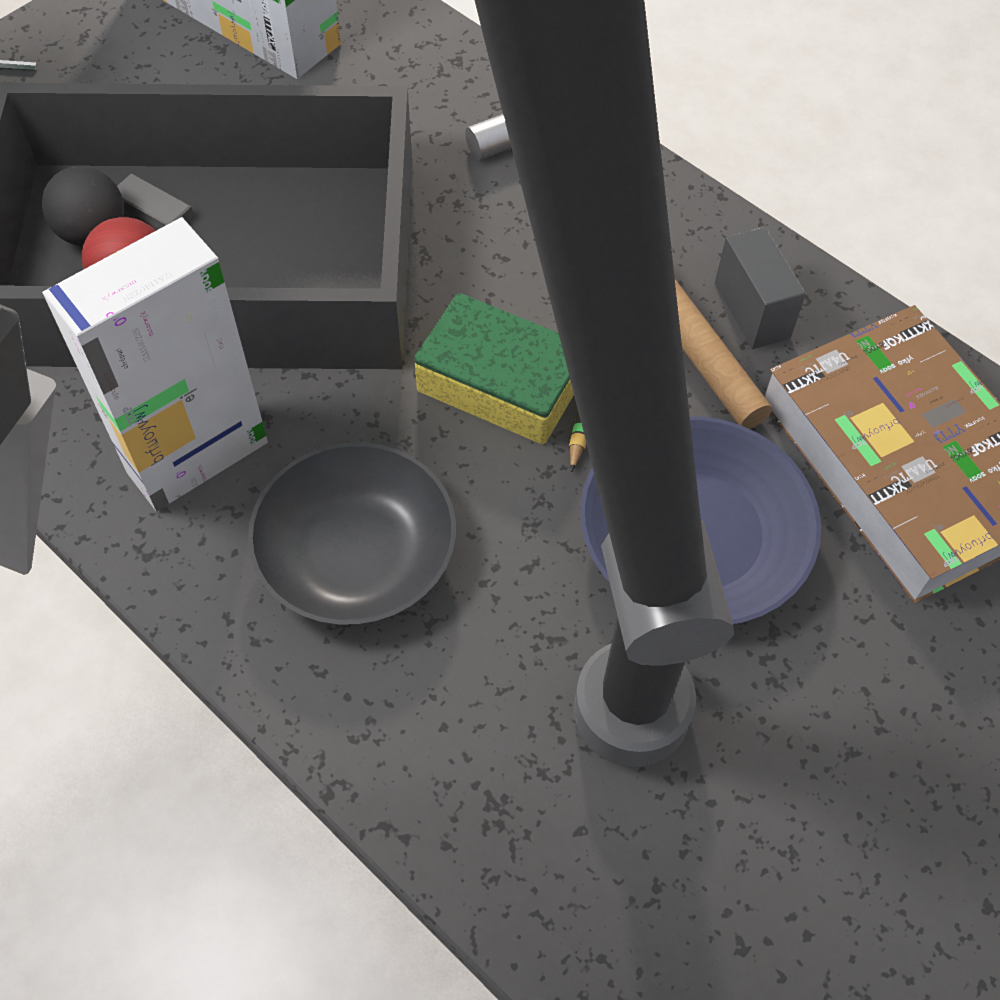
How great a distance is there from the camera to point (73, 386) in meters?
0.880

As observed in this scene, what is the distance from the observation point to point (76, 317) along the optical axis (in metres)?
0.673

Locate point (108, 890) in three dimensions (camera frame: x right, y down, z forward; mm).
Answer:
(-419, 418, 1355)

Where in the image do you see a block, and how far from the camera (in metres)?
(152, 203), 0.944 metres

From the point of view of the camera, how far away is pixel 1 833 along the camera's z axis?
1384 millimetres

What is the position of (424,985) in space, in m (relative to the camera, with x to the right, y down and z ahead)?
(-0.078, 0.503, 1.311)

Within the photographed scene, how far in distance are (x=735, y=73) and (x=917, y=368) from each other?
128.9 centimetres

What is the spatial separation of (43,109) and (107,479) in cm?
29.7

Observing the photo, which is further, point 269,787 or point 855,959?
point 269,787

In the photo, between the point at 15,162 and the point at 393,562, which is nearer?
the point at 393,562

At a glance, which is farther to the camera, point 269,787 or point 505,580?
point 269,787

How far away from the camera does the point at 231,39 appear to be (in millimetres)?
1056

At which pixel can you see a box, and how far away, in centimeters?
(162,360), 72.7 centimeters

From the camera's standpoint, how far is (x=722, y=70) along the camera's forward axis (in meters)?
2.001

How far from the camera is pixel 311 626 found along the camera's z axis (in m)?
0.791

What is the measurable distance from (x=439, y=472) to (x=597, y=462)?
0.373 metres

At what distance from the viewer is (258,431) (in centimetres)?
84.1

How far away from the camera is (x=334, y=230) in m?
0.951

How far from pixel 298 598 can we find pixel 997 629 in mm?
438
